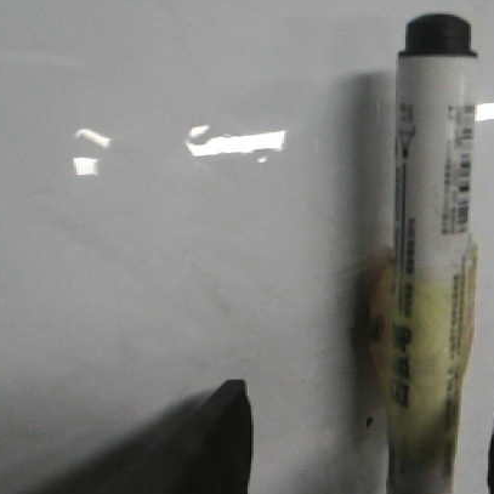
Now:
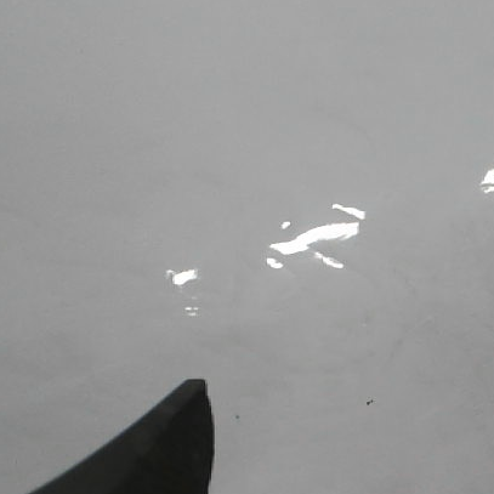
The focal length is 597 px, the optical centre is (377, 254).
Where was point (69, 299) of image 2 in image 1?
out of view
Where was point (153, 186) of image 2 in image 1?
out of view
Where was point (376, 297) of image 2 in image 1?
[137, 309]
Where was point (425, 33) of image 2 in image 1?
out of view
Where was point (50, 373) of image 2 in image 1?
out of view
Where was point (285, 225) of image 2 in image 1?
out of view
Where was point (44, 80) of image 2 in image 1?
out of view
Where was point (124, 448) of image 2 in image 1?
on the gripper
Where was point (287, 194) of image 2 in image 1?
out of view
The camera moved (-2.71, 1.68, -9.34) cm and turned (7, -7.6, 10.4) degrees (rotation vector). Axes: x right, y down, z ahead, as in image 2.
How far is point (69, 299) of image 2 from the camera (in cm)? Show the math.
Match in image 1: out of view, so can't triangulate
Depth ≈ 17.8 cm
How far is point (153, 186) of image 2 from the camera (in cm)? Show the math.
Match in image 1: out of view, so can't triangulate
Depth ≈ 18.5 cm
